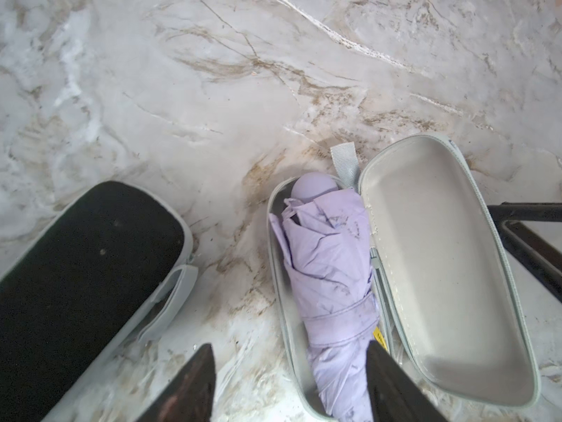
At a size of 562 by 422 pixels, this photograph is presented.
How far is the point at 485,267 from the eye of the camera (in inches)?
6.37

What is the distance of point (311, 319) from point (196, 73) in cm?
24.7

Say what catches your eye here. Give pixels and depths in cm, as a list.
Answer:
- black sleeve (68, 285): 15.1 cm
- lid (444, 273): 18.5 cm

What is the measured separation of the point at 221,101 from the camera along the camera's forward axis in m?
0.247

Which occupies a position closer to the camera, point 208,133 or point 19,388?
point 19,388

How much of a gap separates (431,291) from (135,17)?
386mm

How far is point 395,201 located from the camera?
20.7 centimetres

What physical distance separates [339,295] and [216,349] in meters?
0.106

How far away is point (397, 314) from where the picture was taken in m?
0.208

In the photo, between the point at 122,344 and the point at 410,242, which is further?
the point at 410,242

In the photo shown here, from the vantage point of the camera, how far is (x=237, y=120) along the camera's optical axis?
0.243 meters

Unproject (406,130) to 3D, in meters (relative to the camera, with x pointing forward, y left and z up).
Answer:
(0.265, -0.144, 0.085)

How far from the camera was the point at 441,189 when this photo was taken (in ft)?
0.574

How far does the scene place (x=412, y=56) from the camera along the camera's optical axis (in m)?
0.296

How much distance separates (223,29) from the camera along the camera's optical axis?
0.895ft

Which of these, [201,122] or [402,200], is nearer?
[402,200]

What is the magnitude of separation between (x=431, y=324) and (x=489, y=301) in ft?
0.172

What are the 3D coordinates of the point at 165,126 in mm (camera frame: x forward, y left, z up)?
(233, 109, 74)
